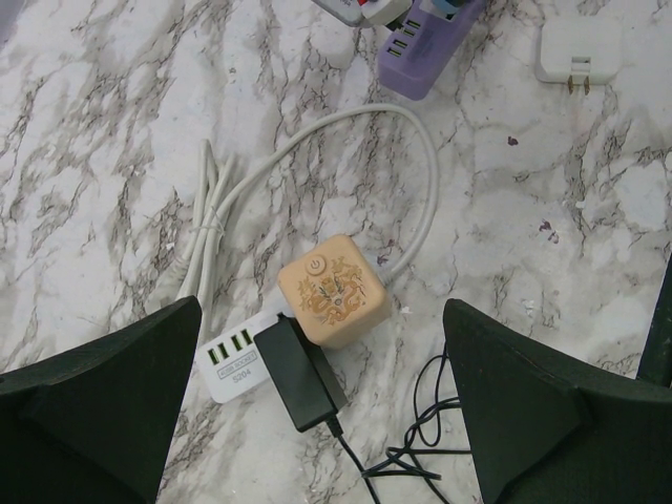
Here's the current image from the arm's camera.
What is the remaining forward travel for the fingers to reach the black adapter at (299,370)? 3.5 centimetres.
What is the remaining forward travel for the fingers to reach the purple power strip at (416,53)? 27.7 centimetres.
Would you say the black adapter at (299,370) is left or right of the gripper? Left.
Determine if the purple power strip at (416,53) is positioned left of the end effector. No.
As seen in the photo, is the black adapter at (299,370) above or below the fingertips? Below.
